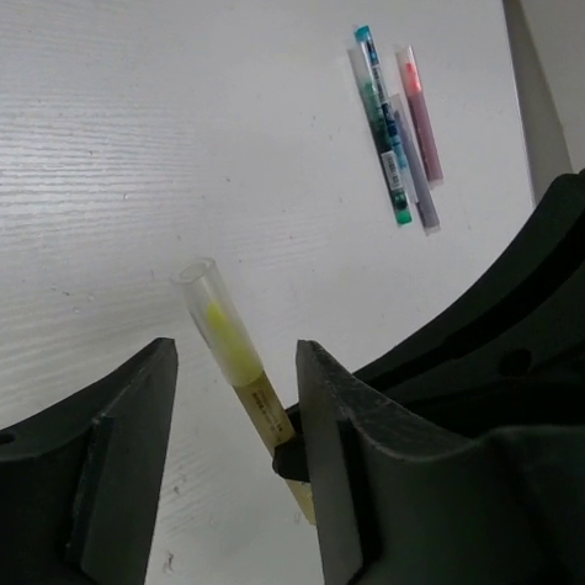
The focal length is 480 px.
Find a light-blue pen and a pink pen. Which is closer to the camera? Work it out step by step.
Light-blue pen: at (363, 36), depth: about 36.7 cm
Pink pen: at (413, 86), depth: about 40.7 cm
Depths: 36.7 < 40.7
Closer to the camera: light-blue pen
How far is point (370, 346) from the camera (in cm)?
35.5
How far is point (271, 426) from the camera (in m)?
0.155
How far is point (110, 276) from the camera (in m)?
0.230
